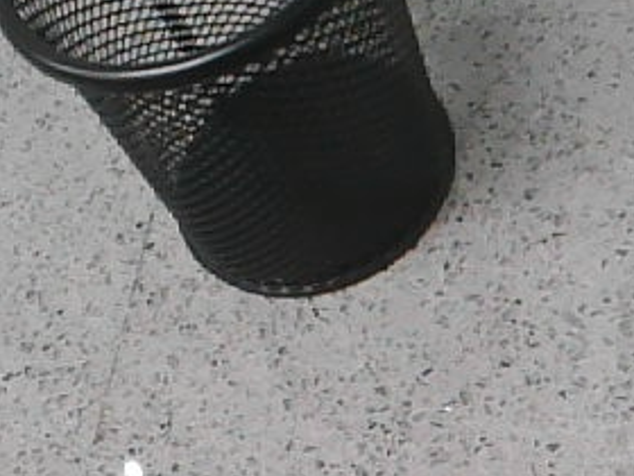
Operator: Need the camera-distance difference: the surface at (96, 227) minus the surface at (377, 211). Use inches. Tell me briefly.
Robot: Roughly 1.9 in farther from the camera.
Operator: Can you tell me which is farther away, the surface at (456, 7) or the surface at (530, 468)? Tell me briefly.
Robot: The surface at (456, 7), it's more distant.
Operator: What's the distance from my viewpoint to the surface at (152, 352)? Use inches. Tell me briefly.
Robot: I'd estimate 11.8 in.
